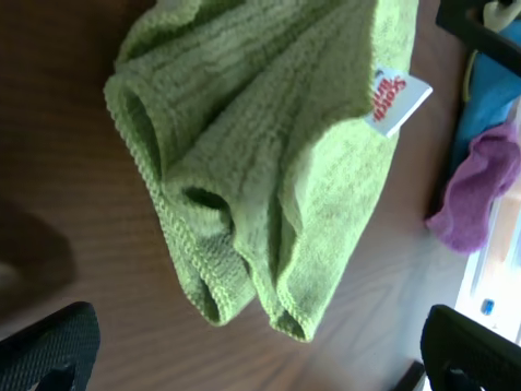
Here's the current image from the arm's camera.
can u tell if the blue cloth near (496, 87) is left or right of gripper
Right, judging by the image.
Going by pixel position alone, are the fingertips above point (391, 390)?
Yes.
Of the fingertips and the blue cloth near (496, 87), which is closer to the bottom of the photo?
The fingertips are nearer the bottom of the photo than the blue cloth near (496, 87).
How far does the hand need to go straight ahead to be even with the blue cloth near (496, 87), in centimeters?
Roughly 34.9 cm ahead of the tips.
